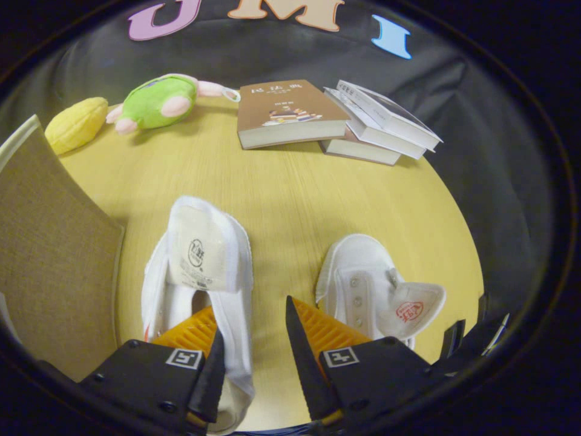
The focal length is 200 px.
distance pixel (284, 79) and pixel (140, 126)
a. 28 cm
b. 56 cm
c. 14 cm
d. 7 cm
b
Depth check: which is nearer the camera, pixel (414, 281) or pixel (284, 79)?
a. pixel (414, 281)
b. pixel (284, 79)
a
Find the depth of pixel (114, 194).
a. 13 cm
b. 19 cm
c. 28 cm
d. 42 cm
b
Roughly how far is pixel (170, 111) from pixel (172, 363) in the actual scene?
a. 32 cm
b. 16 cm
a
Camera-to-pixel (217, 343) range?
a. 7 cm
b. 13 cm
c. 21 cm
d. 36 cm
a
